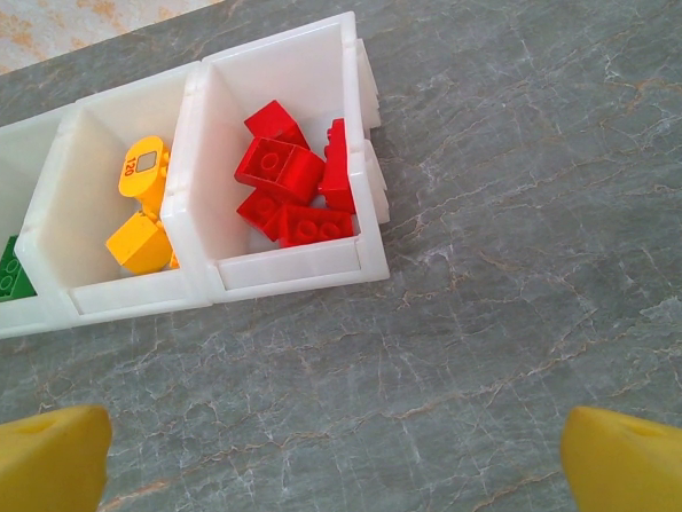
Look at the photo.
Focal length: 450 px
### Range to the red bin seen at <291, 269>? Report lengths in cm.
Roughly 27.6cm

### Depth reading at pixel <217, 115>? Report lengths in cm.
Roughly 32.3cm

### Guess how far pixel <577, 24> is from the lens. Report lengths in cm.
Roughly 34.4cm

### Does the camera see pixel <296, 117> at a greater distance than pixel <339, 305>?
Yes

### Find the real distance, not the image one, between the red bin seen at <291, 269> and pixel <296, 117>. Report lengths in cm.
Roughly 15.6cm

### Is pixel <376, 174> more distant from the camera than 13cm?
Yes

